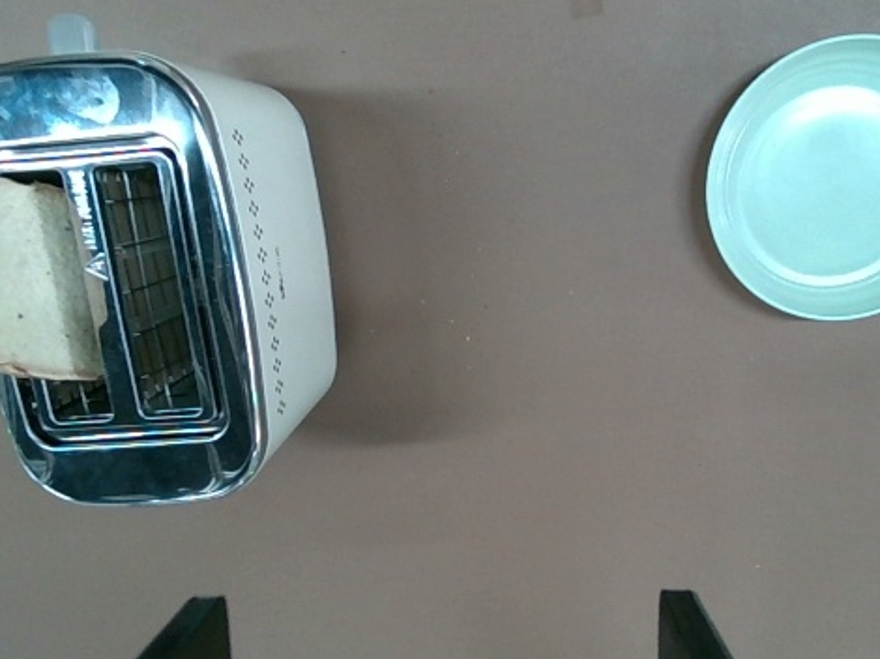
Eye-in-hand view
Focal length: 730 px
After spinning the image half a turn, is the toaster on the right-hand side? Yes
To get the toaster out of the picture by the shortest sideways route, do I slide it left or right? Left
